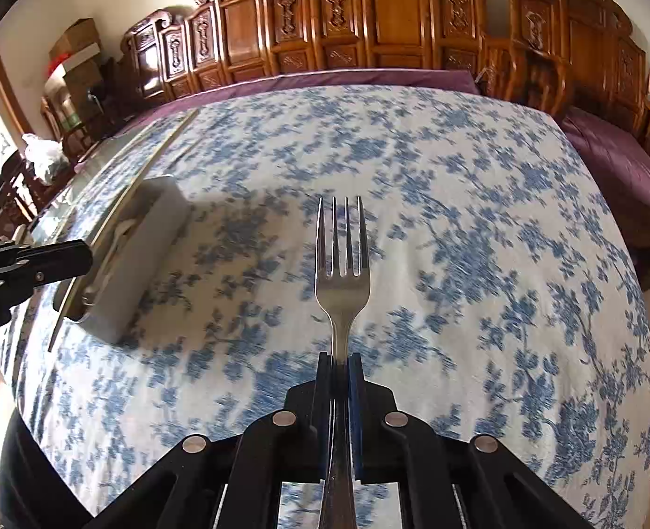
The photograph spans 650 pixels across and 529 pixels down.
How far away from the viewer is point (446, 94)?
1.551 feet

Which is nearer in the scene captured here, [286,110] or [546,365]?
[546,365]

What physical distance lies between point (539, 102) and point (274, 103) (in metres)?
0.706

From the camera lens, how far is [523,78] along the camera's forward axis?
0.430 m

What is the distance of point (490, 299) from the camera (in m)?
0.206

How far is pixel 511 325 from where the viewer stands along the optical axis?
189 millimetres

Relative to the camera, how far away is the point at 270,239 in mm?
285

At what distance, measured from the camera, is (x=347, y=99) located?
48.8 centimetres

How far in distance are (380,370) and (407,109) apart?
432mm

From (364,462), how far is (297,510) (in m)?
0.134

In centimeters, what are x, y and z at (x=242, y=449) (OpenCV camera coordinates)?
(-2.2, 4.7, 6.1)

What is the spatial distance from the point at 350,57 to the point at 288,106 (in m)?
0.757

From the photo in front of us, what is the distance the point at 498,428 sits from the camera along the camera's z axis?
0.146 metres

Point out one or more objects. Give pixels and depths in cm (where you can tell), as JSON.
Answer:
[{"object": "metal fork", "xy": [341, 275]}, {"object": "tray", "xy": [153, 223], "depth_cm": 27.7}, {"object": "chopstick", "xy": [121, 200]}]

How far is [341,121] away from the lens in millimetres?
424

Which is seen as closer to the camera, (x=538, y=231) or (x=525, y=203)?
(x=538, y=231)

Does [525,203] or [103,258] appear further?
[103,258]

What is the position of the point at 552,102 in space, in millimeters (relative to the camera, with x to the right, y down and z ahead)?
(569, -440, 477)
